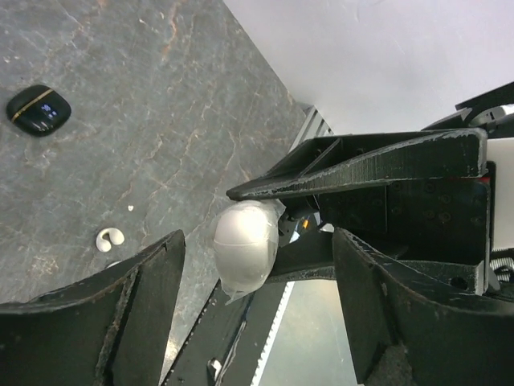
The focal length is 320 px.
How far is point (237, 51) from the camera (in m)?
0.611
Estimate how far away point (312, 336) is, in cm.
52.5
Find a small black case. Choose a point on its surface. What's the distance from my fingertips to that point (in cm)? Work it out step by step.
Where the fingertips would meet: pixel (258, 234), depth ≈ 14.9 cm
Small black case: pixel (38, 110), depth ≈ 30.6 cm
Ahead = object depth − fingertip depth = 30.6 − 14.9 = 15.7 cm
Right of the fingertips ≈ -21.8 cm
Down from the fingertips ≈ -10.1 cm
Total distance = √(ahead² + right² + down²) = √(15.7² + (-21.8)² + (-10.1)²) = 28.7 cm
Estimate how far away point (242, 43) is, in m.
0.632
